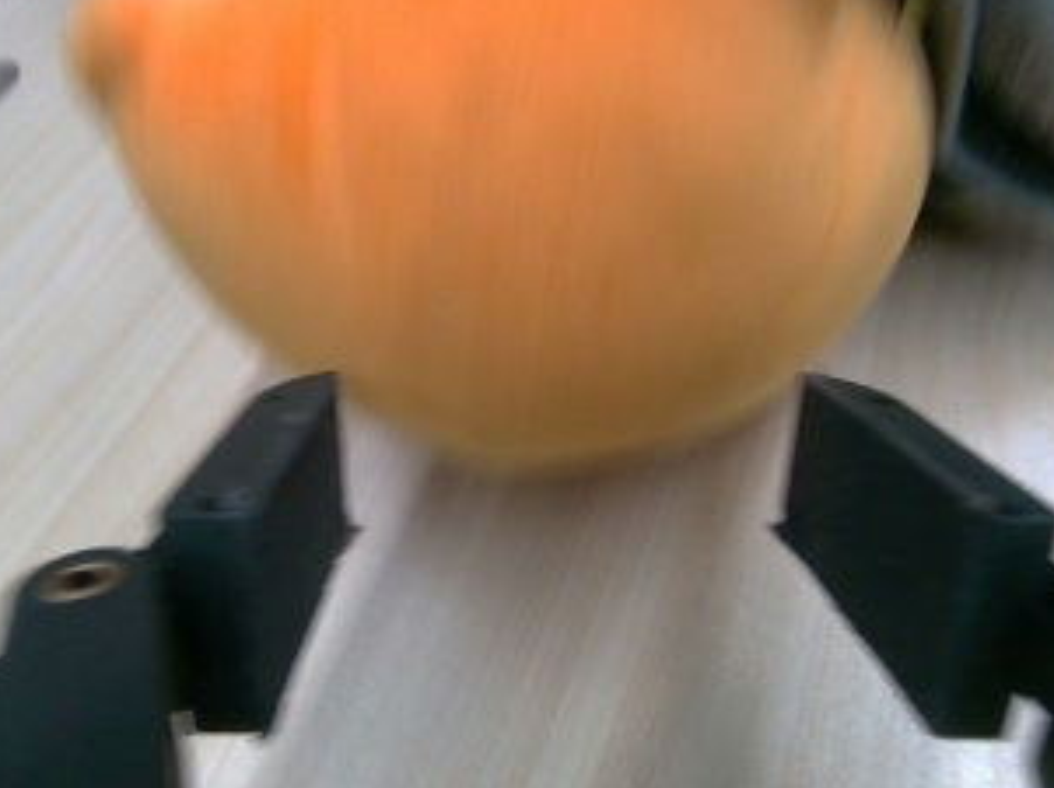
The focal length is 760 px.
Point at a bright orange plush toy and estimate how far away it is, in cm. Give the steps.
Position in the image: (534, 176)
Opposite edges: (152, 211), (915, 211)
Size in pixels = 915 - 152 = 763 px
Actual size ≈ 11.4 cm
Depth = focal length × actual size / size in pixels = 760 × 11.4 / 763 = 11.4 cm
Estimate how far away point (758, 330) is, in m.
0.104
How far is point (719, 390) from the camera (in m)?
0.114
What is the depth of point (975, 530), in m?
0.066
